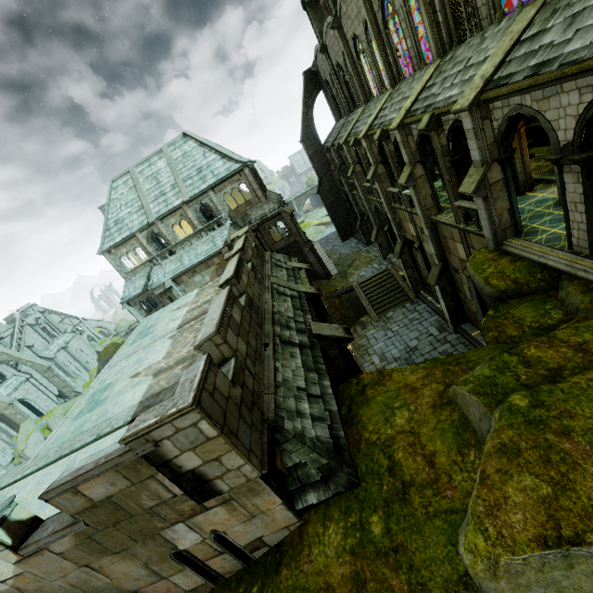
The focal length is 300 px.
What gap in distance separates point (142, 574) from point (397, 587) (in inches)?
206

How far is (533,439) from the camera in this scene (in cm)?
372

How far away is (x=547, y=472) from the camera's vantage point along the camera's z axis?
3.44 metres

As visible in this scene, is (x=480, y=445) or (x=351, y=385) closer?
(x=480, y=445)

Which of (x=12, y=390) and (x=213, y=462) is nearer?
(x=213, y=462)

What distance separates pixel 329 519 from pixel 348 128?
30.1 metres

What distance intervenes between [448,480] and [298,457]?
9.09ft

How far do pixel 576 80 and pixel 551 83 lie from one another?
23.2 inches

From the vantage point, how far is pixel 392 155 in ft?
61.3

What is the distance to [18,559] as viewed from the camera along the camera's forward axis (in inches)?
218

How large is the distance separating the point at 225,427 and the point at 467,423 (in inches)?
168

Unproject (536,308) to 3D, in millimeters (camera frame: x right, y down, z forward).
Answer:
(7737, 374, 9578)

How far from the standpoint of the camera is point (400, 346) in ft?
74.7

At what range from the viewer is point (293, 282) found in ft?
50.0

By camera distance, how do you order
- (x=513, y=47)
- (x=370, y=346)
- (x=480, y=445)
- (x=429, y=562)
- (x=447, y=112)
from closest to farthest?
(x=429, y=562) → (x=480, y=445) → (x=513, y=47) → (x=447, y=112) → (x=370, y=346)

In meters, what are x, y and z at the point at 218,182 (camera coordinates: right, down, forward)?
(-8.02, -11.62, 30.36)

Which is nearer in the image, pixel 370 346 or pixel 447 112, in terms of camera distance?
pixel 447 112

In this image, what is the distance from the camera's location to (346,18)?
22.1 metres

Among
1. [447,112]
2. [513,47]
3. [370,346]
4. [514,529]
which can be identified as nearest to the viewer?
[514,529]

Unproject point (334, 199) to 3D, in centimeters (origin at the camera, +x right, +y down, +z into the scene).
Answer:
(514, -1294, 3962)

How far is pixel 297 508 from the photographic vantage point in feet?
19.4

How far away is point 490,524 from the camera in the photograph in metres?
3.36

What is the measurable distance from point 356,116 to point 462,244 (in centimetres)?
1827
